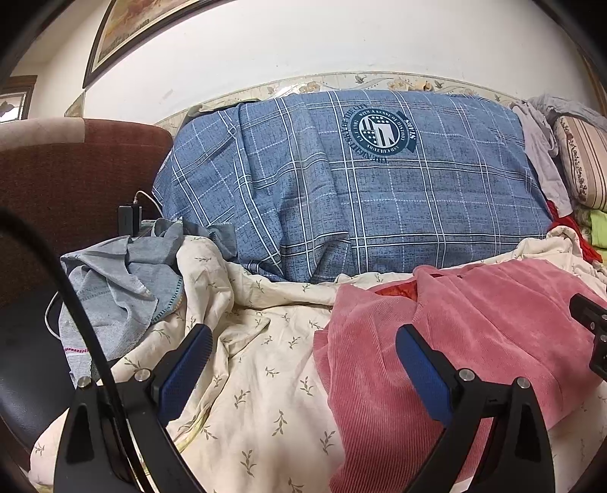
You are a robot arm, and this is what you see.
> Guess how far the spot at (121, 288) is from the lens. Use cm.
Somewhere near 24.1 centimetres.
> Answer this for the image: the surface at (260, 409) closer to the camera than the surface at (369, 102)? Write 1 for yes and 0 for no.
1
> For my depth test, please say which of the surface at (369, 173) and the surface at (127, 263) is the farther object.
That would be the surface at (369, 173).
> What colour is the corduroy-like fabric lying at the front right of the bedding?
Pink
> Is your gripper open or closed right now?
Open
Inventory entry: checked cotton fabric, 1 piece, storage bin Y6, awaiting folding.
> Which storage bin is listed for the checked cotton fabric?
Y6
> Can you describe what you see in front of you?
Several garments and cloths, including a large checked one with a round printed emblem, are spread over leaf-patterned bedding beside a brown seat, with a framed picture on the wall above.
